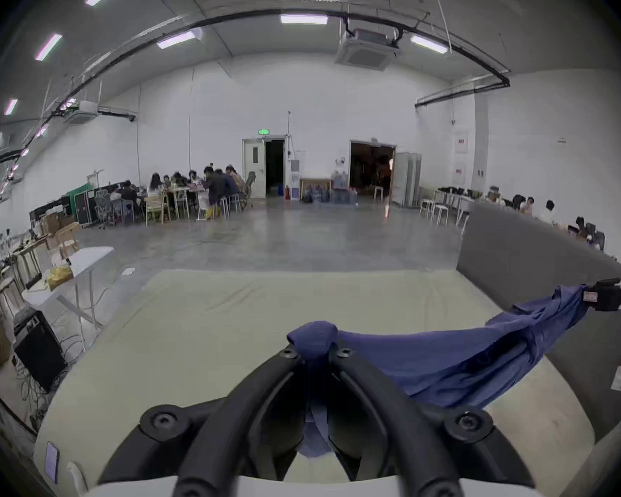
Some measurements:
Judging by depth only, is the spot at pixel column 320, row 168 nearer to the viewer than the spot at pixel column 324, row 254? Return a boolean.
False
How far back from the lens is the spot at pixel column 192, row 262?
~2.39 m
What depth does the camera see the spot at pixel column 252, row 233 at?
~3.48 m
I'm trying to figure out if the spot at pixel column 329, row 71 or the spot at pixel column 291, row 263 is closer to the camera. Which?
The spot at pixel column 291, row 263
